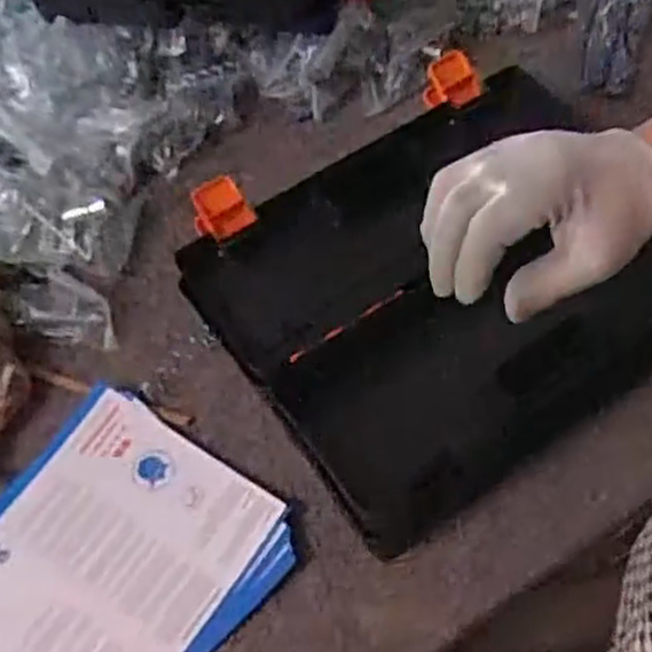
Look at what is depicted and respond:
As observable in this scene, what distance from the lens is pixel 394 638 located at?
1.884 feet

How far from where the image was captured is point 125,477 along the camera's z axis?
660mm

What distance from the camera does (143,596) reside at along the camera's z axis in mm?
616

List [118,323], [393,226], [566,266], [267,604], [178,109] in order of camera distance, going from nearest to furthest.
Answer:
[566,266]
[267,604]
[393,226]
[118,323]
[178,109]

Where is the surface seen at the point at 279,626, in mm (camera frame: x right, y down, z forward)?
(-31, 211, 583)

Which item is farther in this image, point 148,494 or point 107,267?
point 107,267

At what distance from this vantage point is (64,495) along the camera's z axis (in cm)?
66.3

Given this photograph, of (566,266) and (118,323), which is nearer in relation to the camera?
(566,266)

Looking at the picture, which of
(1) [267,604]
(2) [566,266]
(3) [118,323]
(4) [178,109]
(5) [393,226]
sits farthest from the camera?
(4) [178,109]

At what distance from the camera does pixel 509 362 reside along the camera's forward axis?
613 millimetres

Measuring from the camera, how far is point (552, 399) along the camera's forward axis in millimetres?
613

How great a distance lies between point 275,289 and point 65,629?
0.935 feet

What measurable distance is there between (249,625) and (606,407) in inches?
12.10

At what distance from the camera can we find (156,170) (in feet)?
2.670

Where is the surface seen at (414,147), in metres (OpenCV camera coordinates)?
(0.074, -0.147, 0.685)

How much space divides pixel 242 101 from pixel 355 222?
0.768 ft

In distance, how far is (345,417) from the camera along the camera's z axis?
24.19 inches

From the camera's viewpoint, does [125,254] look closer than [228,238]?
No

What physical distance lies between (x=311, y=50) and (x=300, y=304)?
11.44 inches

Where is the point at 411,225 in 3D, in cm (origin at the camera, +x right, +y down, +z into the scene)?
(6.9, -7.9, 65.3)

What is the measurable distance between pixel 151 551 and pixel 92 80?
451 mm

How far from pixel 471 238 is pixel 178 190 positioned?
46.7cm

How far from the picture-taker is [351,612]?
58.2cm
